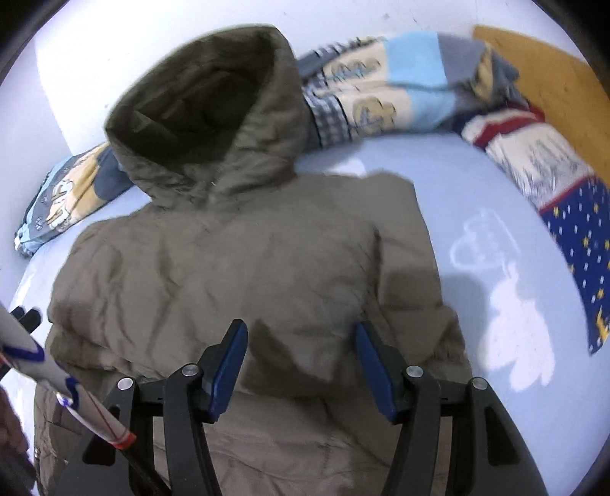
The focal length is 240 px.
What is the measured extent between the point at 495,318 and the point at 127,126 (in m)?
0.461

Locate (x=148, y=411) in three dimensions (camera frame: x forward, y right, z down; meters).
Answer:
(0.058, -0.055, 0.053)

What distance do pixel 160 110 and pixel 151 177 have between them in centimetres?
10.0

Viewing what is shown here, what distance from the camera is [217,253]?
16.5 cm

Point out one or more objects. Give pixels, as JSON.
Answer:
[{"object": "wooden headboard", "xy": [553, 65]}]

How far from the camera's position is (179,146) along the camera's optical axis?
0.272m

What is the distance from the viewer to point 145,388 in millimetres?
64

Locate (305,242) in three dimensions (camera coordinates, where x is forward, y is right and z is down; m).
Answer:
(0.151, 0.003, -0.014)

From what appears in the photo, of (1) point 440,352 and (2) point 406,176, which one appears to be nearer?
(1) point 440,352

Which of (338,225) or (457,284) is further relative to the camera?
(457,284)

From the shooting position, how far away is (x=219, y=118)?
26.3cm

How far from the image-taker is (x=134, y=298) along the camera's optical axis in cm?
14.5

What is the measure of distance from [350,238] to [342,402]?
104mm

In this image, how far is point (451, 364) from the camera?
128 millimetres

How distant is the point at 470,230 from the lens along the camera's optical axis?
22.2 centimetres

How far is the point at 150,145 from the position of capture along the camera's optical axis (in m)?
0.242

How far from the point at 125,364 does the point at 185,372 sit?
131mm

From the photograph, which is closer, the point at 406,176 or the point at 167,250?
the point at 167,250
